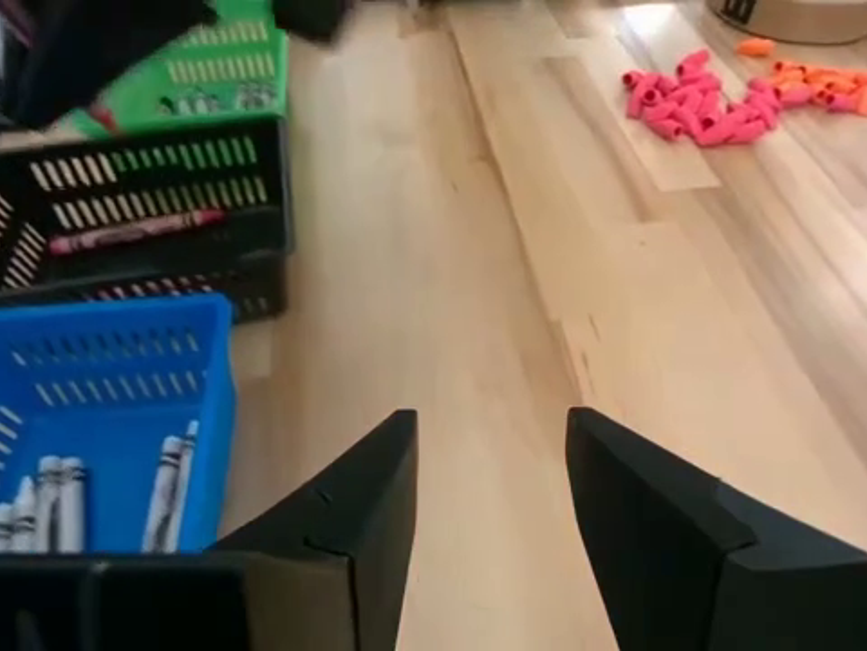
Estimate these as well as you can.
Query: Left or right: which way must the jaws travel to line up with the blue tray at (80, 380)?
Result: Left
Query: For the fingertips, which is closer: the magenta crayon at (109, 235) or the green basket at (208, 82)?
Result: The magenta crayon
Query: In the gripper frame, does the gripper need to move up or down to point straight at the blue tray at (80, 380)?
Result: Down
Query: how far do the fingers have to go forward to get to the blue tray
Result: 126 mm
